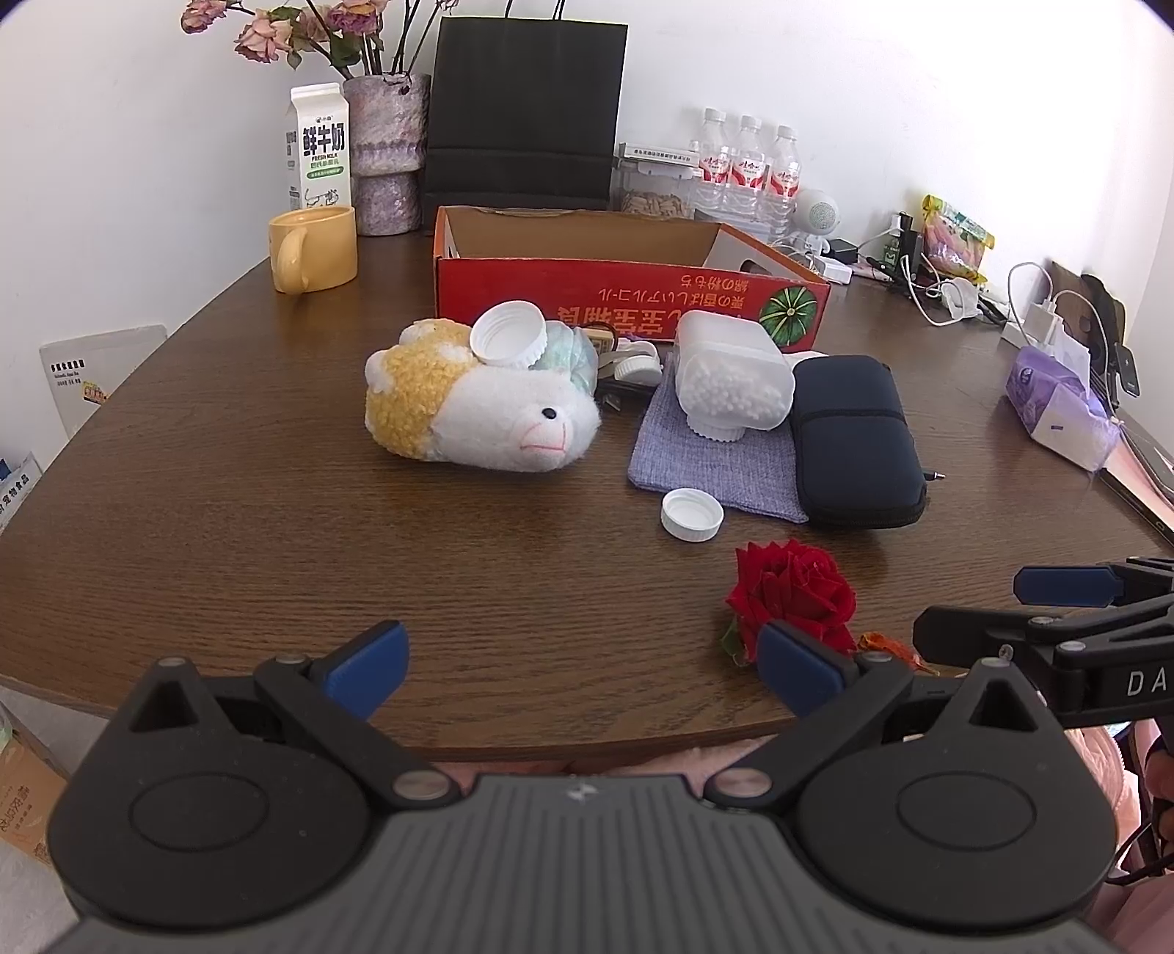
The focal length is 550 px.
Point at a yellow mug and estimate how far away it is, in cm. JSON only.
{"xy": [312, 243], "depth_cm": 44.7}
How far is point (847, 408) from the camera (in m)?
0.29
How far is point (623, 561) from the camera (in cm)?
24.1
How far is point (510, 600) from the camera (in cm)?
21.7
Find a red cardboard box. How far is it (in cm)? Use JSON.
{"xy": [629, 273], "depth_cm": 37.4}
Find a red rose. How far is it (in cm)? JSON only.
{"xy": [797, 584], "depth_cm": 18.9}
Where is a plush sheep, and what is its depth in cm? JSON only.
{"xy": [434, 402], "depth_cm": 24.7}
